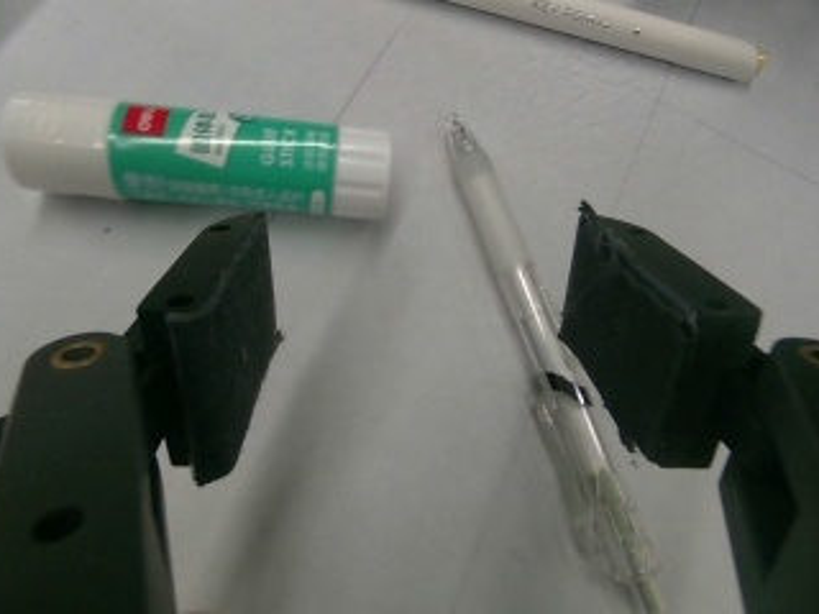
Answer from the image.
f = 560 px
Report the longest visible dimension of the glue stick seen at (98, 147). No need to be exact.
4 inches
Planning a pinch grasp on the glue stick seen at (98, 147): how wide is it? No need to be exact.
1 inch
